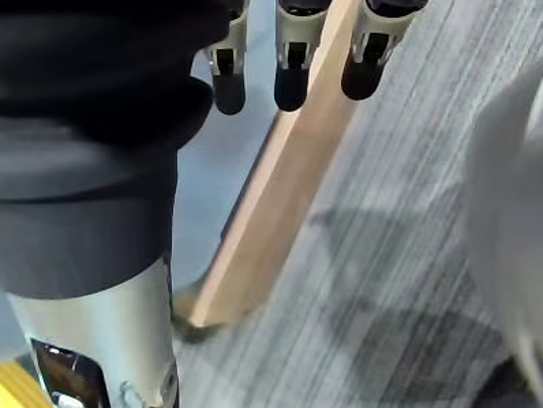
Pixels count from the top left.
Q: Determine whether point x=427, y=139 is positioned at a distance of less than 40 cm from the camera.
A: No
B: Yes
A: A: No
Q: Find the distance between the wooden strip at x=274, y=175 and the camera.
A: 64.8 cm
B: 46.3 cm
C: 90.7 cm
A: B: 46.3 cm
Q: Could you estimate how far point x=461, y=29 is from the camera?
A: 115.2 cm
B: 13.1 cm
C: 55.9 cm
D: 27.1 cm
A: C: 55.9 cm
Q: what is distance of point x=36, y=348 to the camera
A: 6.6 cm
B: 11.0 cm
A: A: 6.6 cm
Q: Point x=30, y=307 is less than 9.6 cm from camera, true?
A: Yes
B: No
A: A: Yes
